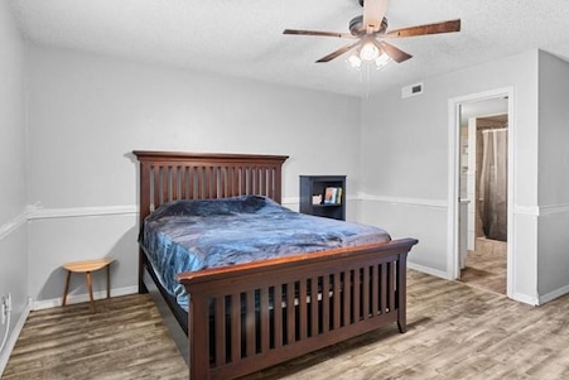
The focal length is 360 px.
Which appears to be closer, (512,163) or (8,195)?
(8,195)

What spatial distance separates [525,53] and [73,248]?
4.72m

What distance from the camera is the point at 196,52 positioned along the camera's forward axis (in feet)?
11.6

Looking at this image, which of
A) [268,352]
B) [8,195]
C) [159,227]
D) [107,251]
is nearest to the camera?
[268,352]

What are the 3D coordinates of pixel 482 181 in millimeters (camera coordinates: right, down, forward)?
(3504, -157, 6019)

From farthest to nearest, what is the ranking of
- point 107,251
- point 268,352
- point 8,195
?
point 107,251 > point 8,195 > point 268,352

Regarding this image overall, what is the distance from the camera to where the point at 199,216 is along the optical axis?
3622mm

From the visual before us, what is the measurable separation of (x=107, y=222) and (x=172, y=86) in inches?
62.5

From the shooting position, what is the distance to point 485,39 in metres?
2.95

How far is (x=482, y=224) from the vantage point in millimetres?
6108

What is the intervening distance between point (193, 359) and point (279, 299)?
553 millimetres

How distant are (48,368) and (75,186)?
177 cm

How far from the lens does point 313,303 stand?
232 centimetres

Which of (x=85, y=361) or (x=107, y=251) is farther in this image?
(x=107, y=251)

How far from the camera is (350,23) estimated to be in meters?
2.57

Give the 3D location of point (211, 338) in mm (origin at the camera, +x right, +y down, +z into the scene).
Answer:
(-403, 841, 2099)

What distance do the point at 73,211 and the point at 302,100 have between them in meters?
2.94

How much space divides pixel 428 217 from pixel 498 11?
2531mm

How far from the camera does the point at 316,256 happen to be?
7.46ft

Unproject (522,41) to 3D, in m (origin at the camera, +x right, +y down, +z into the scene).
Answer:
(2.10, -1.31, 2.93)

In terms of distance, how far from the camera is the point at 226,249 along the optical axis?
2163 millimetres

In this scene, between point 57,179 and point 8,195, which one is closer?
point 8,195

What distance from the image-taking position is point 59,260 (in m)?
3.62
